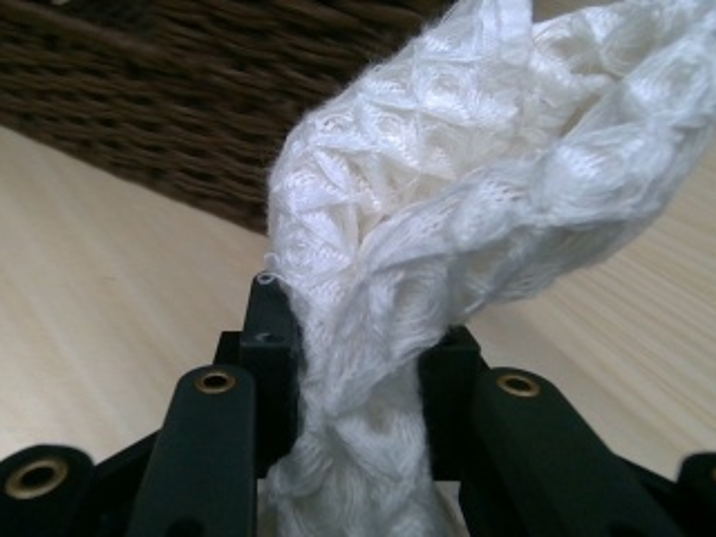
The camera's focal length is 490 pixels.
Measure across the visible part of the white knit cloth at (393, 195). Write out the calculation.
Physical span ≈ 5.2 cm
Edges: (296, 130), (536, 291)
Span in the image = √((536 - 296)² + (291 - 130)²) = 289 px
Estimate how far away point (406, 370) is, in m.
0.077
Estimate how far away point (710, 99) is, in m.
0.066
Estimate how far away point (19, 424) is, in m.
0.164
